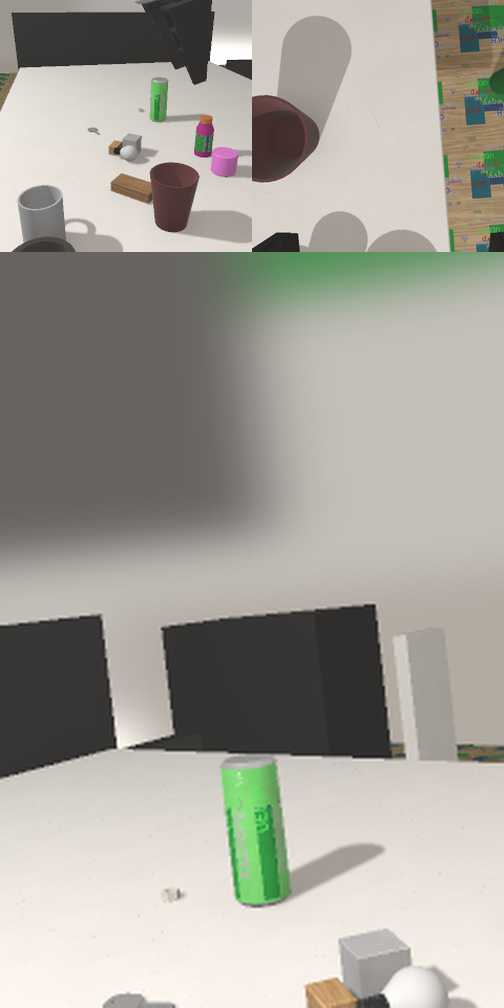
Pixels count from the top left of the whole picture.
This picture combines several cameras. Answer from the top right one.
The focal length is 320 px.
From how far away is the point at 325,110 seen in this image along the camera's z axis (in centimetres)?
40.8

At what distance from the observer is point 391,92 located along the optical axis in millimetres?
404

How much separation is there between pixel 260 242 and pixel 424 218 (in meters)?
0.205

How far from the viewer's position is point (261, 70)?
0.413 meters

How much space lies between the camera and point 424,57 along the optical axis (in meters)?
0.402

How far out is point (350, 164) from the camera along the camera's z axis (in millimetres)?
406

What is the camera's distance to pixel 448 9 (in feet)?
3.835

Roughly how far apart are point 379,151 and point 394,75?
97 mm

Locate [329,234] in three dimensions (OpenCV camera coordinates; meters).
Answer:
(-0.059, 0.134, 0.406)

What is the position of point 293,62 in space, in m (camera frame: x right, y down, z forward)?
(-0.105, -0.080, 0.411)

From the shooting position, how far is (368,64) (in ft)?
1.331

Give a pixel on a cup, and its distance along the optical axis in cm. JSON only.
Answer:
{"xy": [267, 138], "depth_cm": 39.1}

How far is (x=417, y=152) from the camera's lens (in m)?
0.401
